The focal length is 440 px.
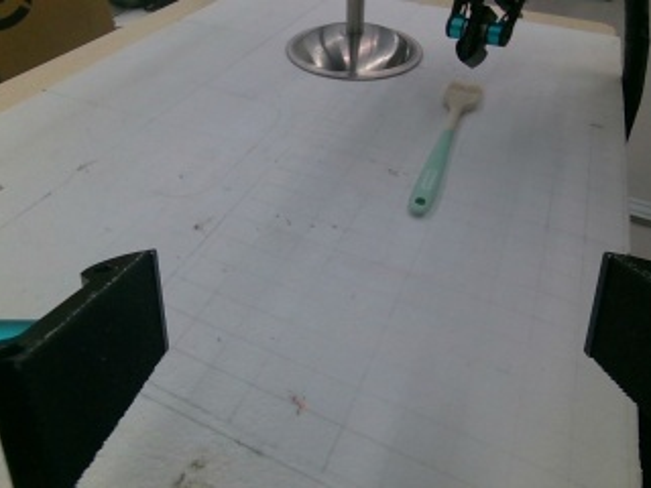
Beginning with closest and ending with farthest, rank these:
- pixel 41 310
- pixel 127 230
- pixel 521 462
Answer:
pixel 521 462 → pixel 41 310 → pixel 127 230

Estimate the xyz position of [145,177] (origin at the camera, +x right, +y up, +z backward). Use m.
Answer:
(-0.131, 0.048, -0.324)

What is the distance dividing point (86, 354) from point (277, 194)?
0.249 meters

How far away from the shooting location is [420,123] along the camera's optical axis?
381 mm

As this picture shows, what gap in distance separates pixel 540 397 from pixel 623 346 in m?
0.146

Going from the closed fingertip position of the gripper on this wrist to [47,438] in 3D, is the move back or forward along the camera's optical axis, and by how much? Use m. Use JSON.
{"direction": "back", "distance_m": 0.053}

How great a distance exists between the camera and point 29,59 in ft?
4.430

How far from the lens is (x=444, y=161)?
1.100 ft

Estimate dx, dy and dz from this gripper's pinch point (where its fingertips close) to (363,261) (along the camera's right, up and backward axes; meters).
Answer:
(0.012, -0.003, -0.154)

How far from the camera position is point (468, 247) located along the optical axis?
0.276m

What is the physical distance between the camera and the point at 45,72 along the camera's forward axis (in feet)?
1.469

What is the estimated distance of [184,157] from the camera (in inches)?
13.45

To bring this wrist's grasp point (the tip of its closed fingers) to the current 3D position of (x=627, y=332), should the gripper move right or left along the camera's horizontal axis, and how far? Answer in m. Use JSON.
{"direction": "right", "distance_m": 0.044}

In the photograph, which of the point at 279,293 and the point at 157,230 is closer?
the point at 279,293

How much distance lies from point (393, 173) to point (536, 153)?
0.120m

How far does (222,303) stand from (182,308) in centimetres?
2.2

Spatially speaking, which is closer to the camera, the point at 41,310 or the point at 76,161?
the point at 41,310

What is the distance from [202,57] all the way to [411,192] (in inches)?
11.59

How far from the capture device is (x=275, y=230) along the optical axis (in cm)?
28.6

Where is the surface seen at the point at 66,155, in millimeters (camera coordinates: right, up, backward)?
(-201, 69, -344)

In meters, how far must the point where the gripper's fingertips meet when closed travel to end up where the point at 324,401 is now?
0.114

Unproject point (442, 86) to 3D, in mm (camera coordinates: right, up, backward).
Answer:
(115, 154, -430)

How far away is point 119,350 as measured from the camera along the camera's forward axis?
0.078m

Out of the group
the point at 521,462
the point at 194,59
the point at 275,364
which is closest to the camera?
the point at 521,462

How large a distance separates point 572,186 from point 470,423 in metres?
0.209

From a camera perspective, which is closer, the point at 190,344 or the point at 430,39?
the point at 190,344

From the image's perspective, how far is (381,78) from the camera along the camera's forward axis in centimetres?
43.7
